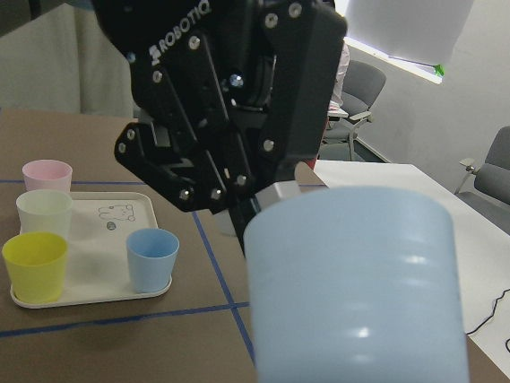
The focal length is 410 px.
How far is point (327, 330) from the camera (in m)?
0.121
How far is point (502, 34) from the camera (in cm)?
271.0
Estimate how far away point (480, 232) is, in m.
1.374
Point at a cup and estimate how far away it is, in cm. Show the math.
Pixel: (152, 247)
Opposite edges: (152, 228), (152, 291)
Span in pixels = 291 - 228 = 63 px
Actual span ≈ 9.8 cm
Distance = focal length * actual span / span in pixels = 410 * 9.8 / 63 = 63.8 cm
